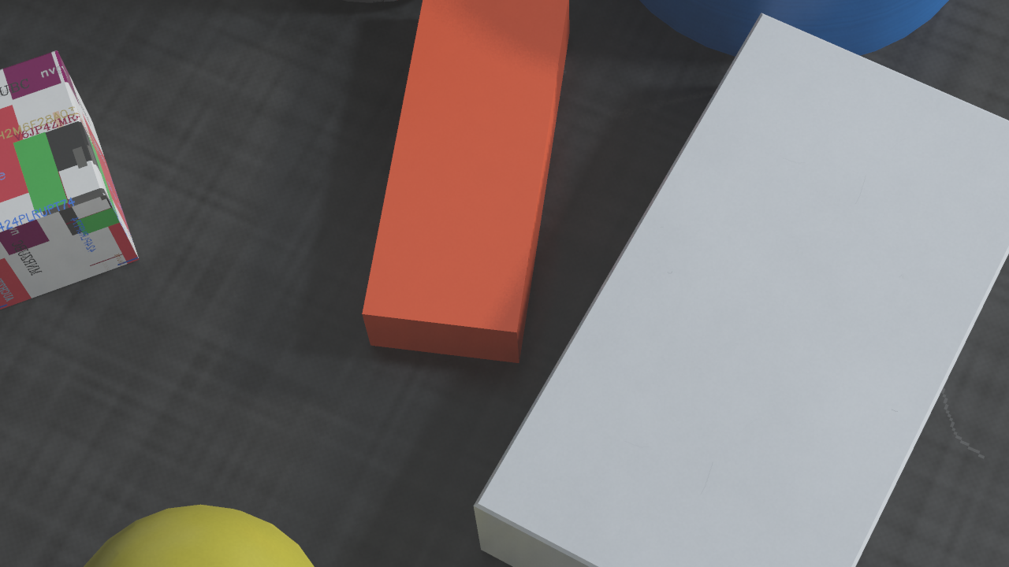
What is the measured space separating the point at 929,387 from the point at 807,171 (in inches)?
2.49

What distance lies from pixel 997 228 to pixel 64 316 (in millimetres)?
242

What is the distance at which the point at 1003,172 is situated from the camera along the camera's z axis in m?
0.448

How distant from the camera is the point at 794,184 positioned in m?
0.448

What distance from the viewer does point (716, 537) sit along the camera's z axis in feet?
1.350

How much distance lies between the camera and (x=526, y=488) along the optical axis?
0.418 metres

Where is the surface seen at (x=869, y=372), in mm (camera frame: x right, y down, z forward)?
(86, 21, 427)

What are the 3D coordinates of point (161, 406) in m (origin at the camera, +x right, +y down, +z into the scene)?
(-0.089, 0.032, 0.470)

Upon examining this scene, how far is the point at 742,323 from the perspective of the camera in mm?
433

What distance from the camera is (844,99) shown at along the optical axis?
458 mm

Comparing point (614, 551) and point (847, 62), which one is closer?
point (614, 551)

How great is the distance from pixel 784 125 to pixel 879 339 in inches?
2.43

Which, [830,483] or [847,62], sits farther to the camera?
[847,62]

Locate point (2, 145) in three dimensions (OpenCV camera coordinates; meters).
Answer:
(-0.127, -0.035, 0.459)

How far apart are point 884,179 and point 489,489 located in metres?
0.126

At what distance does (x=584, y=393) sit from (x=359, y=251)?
90mm

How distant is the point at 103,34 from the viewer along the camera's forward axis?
519 millimetres

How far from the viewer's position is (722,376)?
428 mm

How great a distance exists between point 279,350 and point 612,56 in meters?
0.126

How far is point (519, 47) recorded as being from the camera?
48.8 centimetres
